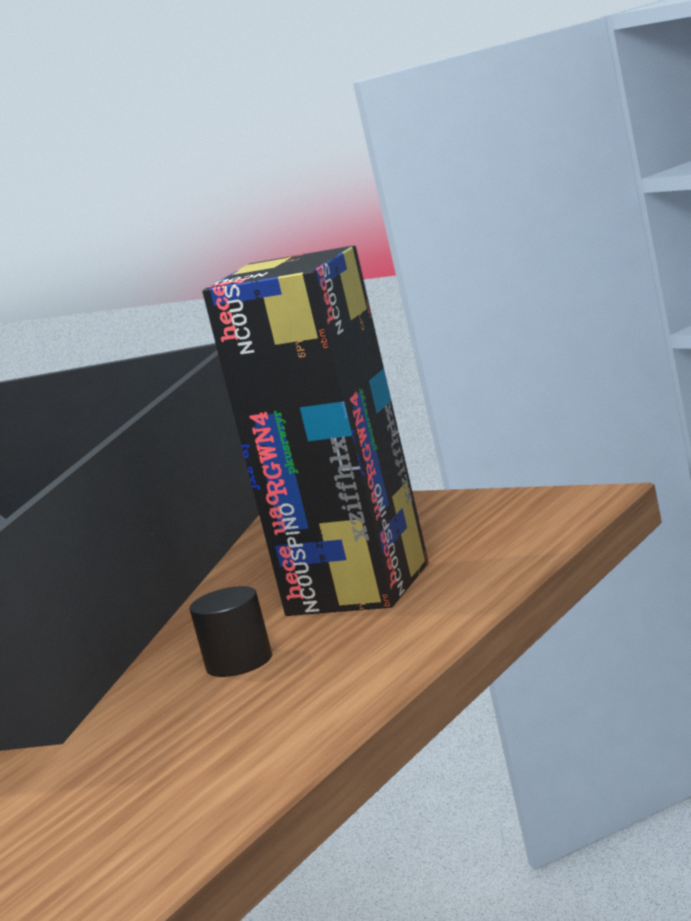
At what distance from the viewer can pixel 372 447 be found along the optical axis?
0.99 metres

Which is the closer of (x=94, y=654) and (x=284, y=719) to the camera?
(x=284, y=719)

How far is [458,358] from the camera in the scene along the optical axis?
1.83 metres

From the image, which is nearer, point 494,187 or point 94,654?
point 94,654

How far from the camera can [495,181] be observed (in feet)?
5.98

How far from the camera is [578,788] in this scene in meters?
1.98

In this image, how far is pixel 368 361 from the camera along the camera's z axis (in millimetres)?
1000

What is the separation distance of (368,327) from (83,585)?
220 mm

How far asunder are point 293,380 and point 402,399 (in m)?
3.34

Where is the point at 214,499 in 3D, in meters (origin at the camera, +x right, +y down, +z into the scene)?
(-0.088, 0.026, 1.163)

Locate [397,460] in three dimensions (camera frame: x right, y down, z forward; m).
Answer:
(0.030, 0.000, 1.024)

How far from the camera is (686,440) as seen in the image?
1970mm

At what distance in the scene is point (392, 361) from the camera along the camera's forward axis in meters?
4.76

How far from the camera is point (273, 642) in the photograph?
0.98 meters

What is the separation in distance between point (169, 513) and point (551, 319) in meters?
0.87

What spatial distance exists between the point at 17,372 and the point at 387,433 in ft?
16.73

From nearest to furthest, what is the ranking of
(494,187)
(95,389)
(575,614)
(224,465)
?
(224,465) < (95,389) < (494,187) < (575,614)
